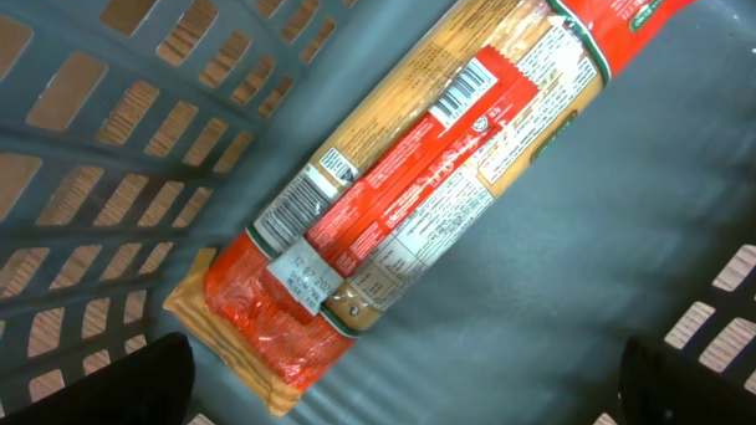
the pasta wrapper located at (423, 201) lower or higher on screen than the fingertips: higher
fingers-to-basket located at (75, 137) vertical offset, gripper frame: 38 mm up
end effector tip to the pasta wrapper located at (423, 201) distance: 104 mm
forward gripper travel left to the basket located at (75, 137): 54 mm
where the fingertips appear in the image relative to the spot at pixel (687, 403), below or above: above
